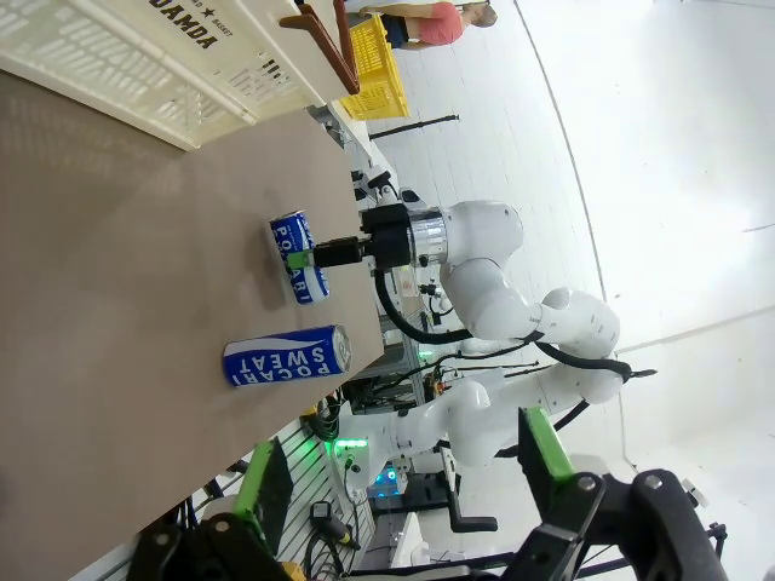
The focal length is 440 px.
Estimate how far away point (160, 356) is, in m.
0.352
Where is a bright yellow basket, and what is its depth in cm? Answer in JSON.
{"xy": [380, 99], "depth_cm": 131.0}
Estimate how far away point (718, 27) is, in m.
3.218
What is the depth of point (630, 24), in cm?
356.1
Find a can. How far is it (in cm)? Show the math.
Location: (305, 354)
Edge pixels: (283, 333), (290, 380)
Apparent size = sqrt((290 - 283)**2 + (380 - 333)**2) = 48 px
Physical size ~ 4.9 cm
Distance = focal length * physical size / apparent size = 440 * 4.9 / 48 = 44.9 cm
